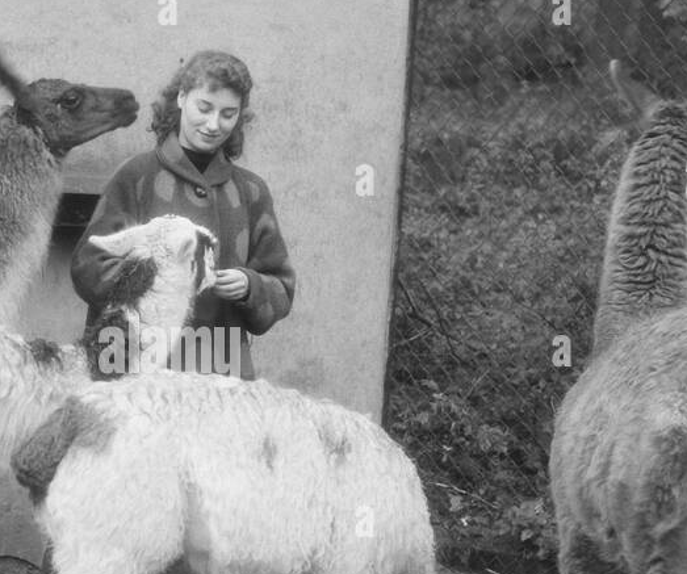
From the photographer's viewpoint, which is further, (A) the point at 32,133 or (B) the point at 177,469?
(A) the point at 32,133

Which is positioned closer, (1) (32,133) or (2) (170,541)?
(2) (170,541)

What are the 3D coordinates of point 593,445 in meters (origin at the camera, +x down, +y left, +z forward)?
(0.43, -0.66, 4.22)

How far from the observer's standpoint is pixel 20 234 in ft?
16.0

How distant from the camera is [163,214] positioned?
15.8 ft

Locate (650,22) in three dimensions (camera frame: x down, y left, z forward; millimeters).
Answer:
(-1661, -1929, 10307)

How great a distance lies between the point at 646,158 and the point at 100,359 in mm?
1761

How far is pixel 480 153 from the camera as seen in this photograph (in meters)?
10.5

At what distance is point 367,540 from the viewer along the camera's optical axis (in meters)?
4.22

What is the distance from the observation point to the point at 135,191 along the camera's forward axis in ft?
16.3

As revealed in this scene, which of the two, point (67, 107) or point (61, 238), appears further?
point (61, 238)

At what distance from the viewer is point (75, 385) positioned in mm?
4676

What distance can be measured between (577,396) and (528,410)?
10.2ft

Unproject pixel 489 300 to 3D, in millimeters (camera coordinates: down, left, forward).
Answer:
(76, -770, 8450)

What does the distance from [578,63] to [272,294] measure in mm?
6485

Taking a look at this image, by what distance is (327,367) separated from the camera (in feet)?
21.5

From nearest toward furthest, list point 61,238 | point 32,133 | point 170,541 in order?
point 170,541
point 32,133
point 61,238

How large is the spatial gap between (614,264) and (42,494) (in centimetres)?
189

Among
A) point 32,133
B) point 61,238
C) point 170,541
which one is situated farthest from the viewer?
point 61,238

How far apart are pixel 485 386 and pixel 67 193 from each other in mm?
2607

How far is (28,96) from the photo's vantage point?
503 centimetres

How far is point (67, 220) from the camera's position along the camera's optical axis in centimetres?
617

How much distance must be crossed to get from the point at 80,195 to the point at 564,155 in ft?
21.0
